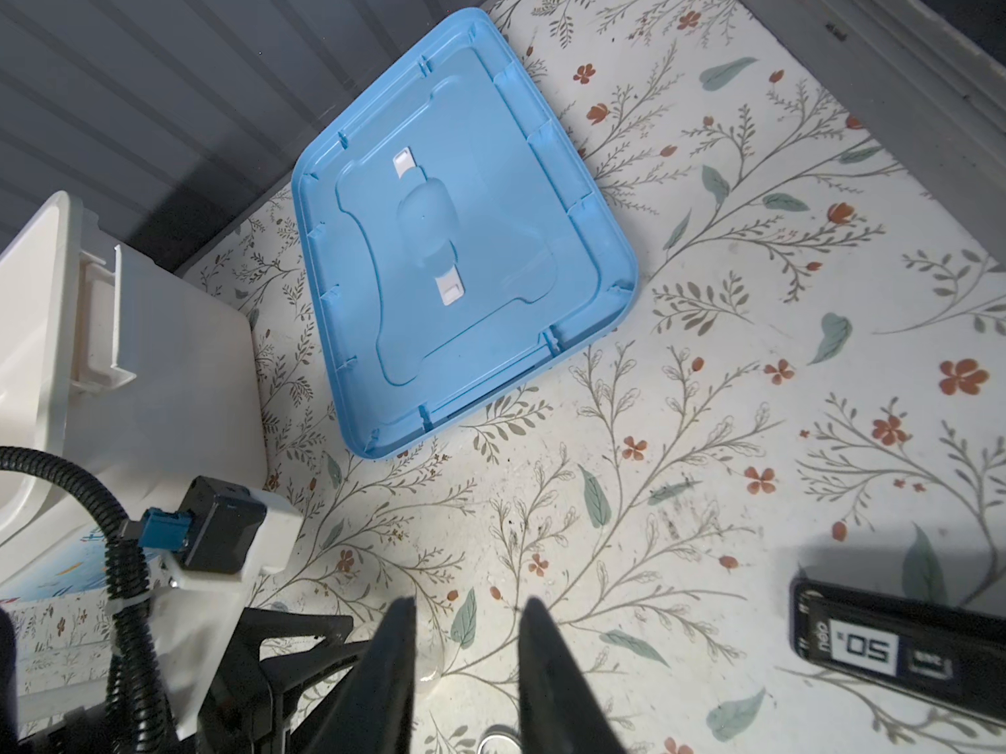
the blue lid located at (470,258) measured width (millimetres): 251
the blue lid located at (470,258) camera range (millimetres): 343
